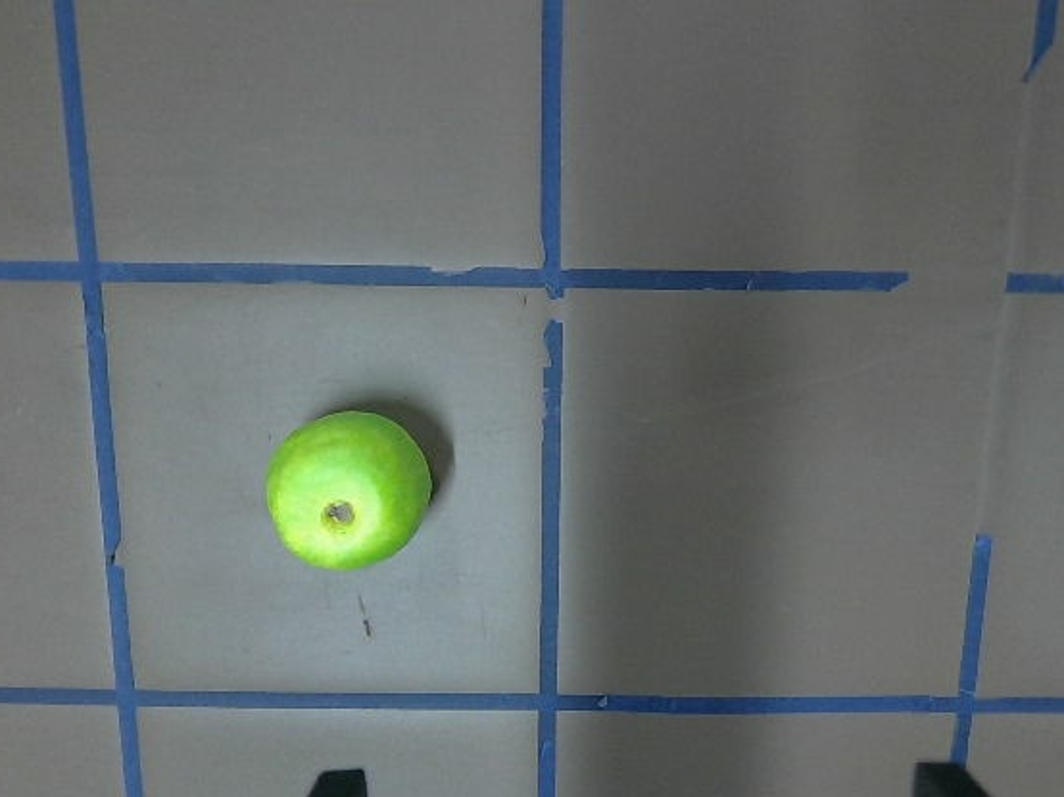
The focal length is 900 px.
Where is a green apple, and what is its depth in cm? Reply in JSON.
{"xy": [350, 484], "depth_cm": 42.8}
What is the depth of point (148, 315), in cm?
46.0
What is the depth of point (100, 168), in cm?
44.2
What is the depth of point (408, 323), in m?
0.46
